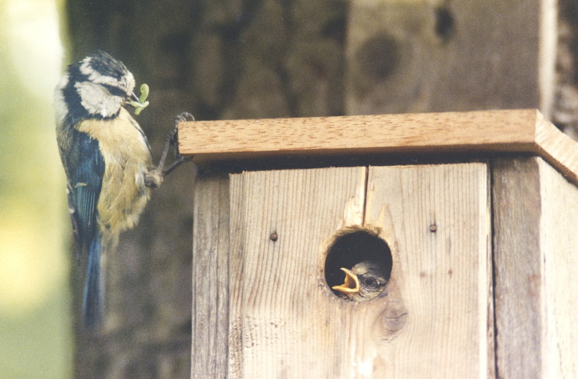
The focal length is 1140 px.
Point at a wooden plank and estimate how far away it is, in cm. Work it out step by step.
Pixel: (360, 135)
Edge pixels: (178, 141), (534, 129)
Apparent size = sqrt((534 - 178)**2 + (141 - 129)**2) = 356 px
True size ~ 13.1 cm
Depth = focal length * true size / apparent size = 1140 * 13.1 / 356 = 41.9 cm
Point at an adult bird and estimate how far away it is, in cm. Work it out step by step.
Pixel: (103, 162)
Edge pixels: (98, 324), (100, 51)
Apparent size = sqrt((100 - 98)**2 + (324 - 51)**2) = 273 px
True size ~ 12.6 cm
Depth = focal length * true size / apparent size = 1140 * 12.6 / 273 = 52.6 cm
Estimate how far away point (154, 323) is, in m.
0.559
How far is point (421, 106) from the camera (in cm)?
53.6
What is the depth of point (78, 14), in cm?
57.0
